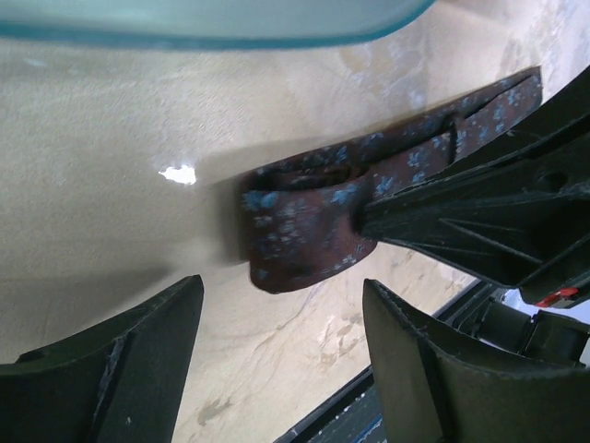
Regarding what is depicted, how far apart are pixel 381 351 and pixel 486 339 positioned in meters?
0.500

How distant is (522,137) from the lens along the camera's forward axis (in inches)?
5.64

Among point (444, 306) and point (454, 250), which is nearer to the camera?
point (454, 250)

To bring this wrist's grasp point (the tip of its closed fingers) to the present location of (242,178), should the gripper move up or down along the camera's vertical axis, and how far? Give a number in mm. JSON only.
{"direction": "up", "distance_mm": 46}

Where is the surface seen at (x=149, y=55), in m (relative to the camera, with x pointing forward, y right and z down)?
(0.124, -0.053, -0.059)

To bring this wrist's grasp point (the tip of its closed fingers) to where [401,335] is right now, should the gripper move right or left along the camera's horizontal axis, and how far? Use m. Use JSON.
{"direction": "right", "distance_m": 0.034}

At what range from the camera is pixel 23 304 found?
121 millimetres

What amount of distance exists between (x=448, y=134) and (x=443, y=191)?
14.3cm

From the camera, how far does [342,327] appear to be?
28.2cm

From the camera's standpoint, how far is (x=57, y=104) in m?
0.110

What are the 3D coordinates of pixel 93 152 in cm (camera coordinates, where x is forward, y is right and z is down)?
(12.1, -7.1, -2.4)

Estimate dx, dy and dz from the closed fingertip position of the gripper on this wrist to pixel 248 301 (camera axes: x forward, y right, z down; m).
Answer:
(0.049, -0.021, 0.018)

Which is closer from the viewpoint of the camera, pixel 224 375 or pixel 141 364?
pixel 141 364

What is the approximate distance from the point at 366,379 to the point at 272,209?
26.6cm

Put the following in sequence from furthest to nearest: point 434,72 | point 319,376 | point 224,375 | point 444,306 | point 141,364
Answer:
1. point 444,306
2. point 319,376
3. point 434,72
4. point 224,375
5. point 141,364

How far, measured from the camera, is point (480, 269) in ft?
0.562

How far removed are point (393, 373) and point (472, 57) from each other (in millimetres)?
283

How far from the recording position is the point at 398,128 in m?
0.233

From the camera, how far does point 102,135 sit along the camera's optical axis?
121 mm

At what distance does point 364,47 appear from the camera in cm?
19.7

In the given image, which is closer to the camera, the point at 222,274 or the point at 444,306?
the point at 222,274

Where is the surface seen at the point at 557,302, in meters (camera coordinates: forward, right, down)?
(0.159, 0.115, 0.035)

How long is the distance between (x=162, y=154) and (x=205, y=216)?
34 millimetres

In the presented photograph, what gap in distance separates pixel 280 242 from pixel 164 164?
0.187 ft

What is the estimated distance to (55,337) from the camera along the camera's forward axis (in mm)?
131

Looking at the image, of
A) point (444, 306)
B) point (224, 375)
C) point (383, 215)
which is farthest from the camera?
point (444, 306)

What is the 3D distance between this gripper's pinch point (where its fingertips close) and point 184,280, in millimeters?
38
